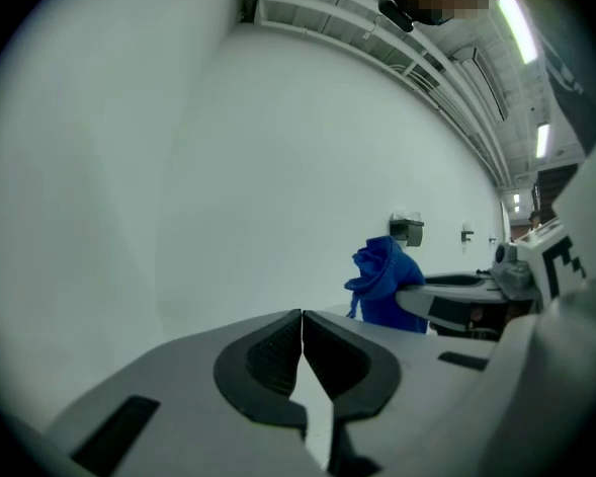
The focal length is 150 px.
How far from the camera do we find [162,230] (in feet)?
1.469

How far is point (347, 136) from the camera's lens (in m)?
0.682

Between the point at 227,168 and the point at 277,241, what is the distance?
34.4cm

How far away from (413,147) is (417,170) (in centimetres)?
19.2

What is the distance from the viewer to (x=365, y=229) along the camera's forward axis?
0.689m

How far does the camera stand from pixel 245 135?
544mm

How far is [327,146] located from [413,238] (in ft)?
2.043

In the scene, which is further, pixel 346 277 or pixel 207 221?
pixel 346 277

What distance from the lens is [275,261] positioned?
0.571 meters

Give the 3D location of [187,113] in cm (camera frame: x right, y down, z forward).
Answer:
(-48.1, -54.0, 46.4)

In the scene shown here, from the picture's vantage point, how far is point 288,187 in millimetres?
594

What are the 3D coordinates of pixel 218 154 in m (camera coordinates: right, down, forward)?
(-0.313, -0.328, 0.513)

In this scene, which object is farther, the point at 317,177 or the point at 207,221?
the point at 317,177

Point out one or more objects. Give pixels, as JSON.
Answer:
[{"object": "cloth", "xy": [386, 285]}]

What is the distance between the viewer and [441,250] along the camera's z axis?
0.895m

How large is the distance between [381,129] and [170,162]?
1133 mm

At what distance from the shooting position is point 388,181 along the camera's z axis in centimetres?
74.4
